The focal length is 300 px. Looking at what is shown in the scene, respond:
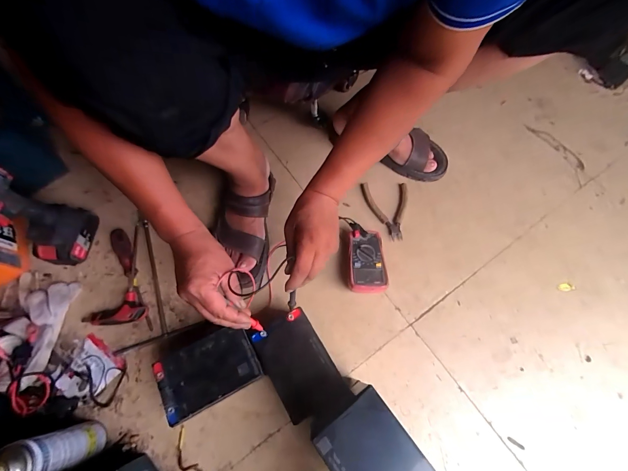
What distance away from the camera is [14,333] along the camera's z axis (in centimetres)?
55.7

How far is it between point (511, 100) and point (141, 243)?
1022mm

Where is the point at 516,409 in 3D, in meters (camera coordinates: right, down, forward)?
(0.362, 0.312, 0.543)

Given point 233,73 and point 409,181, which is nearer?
point 233,73

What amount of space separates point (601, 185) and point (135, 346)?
1.099 m

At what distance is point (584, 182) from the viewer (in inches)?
29.04

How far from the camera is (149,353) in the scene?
0.572 meters

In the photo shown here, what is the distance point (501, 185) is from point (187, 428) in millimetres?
826

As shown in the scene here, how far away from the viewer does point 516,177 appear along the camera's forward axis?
72.7 centimetres

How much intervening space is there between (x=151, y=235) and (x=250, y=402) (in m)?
0.403

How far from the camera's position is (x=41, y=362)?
1.835 feet

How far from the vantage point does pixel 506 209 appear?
69.2cm

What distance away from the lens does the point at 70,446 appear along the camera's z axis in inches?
17.42

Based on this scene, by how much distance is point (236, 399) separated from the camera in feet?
1.797

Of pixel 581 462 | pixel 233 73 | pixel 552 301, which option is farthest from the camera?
pixel 552 301

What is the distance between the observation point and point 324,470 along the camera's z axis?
1.663ft

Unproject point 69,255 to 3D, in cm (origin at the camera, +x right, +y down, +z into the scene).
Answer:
(-48.7, 3.9, 60.3)

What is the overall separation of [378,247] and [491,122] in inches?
20.17

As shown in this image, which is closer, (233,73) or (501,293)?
(233,73)

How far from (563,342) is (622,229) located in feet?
1.065

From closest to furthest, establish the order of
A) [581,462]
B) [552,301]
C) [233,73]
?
[233,73] < [581,462] < [552,301]

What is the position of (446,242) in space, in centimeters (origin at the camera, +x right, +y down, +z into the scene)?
(29.5, 1.6, 67.2)

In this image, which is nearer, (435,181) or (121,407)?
(121,407)
